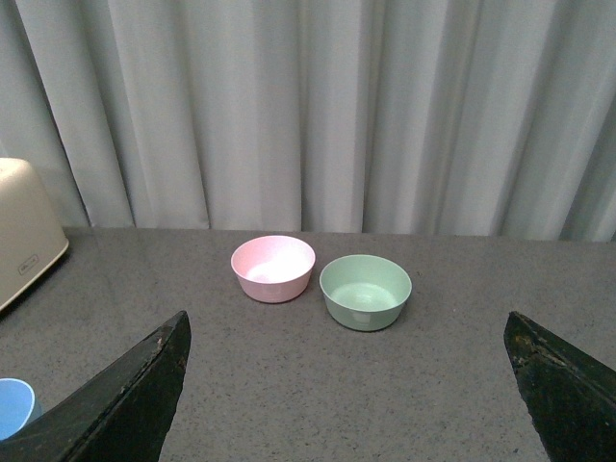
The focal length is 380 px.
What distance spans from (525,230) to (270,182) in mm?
487

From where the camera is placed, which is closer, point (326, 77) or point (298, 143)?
point (326, 77)

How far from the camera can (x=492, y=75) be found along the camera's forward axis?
590mm

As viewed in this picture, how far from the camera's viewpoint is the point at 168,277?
0.59 m

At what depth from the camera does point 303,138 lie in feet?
2.16

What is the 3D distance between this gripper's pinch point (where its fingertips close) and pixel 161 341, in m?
0.04

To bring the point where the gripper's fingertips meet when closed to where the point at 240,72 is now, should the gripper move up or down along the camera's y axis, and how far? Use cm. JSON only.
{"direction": "up", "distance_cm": 26.7}

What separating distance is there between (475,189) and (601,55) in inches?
10.03

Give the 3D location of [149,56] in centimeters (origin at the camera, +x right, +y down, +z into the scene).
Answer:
(-23.3, -26.3, 55.7)

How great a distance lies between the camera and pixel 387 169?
0.68m

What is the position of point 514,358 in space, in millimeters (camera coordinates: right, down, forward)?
(52, 31, 96)

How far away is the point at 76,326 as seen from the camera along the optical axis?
49.9 centimetres

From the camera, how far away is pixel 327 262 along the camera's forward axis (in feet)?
2.04

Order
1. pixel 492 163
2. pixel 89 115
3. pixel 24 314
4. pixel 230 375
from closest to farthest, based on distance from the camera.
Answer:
1. pixel 230 375
2. pixel 24 314
3. pixel 89 115
4. pixel 492 163

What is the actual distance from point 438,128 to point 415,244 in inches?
7.85

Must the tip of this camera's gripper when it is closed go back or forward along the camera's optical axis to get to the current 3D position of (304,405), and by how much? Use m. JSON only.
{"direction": "forward", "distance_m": 0.295}

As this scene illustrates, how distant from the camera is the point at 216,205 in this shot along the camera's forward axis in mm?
718

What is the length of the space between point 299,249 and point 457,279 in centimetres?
24.5

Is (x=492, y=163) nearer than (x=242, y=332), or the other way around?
(x=242, y=332)

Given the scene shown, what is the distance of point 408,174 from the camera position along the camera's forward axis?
668 mm

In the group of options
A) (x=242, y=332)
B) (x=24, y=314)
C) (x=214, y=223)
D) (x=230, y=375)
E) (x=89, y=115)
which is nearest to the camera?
(x=230, y=375)

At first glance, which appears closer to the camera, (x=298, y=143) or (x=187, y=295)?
(x=187, y=295)

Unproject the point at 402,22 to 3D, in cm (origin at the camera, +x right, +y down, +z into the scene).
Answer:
(13.9, -31.4, 56.1)

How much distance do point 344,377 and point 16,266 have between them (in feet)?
1.54

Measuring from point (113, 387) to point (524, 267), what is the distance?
661mm

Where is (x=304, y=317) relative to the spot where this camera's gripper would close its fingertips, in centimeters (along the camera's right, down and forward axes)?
(-1.3, 8.6, 40.9)

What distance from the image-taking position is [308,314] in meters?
0.51
